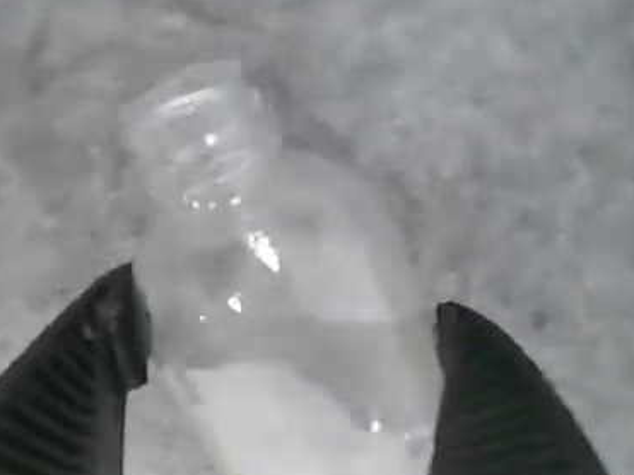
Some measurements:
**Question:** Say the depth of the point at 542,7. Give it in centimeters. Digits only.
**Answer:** 12.1

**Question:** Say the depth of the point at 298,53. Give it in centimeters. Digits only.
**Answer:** 12.2

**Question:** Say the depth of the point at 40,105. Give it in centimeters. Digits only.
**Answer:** 12.4

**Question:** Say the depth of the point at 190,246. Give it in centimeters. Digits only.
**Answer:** 13.1

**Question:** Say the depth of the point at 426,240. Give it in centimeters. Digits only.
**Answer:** 14.1

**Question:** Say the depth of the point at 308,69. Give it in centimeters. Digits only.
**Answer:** 12.4

